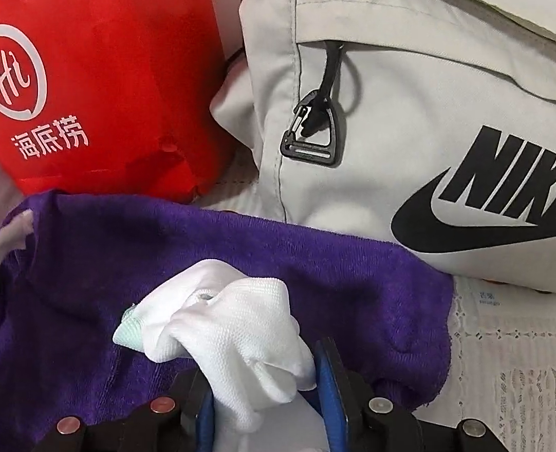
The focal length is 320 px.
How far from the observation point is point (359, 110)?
14.4cm

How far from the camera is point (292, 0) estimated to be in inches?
5.47

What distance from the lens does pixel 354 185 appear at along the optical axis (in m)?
0.156

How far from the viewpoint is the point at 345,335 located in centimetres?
15.4

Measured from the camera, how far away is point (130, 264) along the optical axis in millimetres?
203

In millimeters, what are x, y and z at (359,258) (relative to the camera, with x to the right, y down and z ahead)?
(44, 17, 164)

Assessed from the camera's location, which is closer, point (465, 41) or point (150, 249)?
point (465, 41)

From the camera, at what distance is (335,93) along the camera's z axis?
0.147m

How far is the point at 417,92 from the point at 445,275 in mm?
103

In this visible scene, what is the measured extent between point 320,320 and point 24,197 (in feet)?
1.165

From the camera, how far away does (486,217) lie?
0.137m

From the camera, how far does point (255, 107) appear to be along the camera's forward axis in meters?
0.184

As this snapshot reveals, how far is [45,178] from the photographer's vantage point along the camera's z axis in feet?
0.756

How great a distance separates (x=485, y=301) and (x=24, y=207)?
0.381 m

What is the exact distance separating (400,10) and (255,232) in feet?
0.475

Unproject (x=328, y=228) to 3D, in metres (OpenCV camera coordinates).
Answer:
(0.028, 0.001, 0.176)

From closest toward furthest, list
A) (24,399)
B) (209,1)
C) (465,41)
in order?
(465,41), (24,399), (209,1)

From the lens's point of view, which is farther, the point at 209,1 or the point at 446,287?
the point at 209,1

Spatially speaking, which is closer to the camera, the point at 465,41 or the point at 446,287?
the point at 465,41

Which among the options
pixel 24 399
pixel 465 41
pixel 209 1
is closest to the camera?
pixel 465 41

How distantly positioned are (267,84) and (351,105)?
0.178 feet

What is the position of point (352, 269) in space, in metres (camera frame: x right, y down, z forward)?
(0.040, 0.023, 0.166)

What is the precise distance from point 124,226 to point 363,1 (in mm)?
207
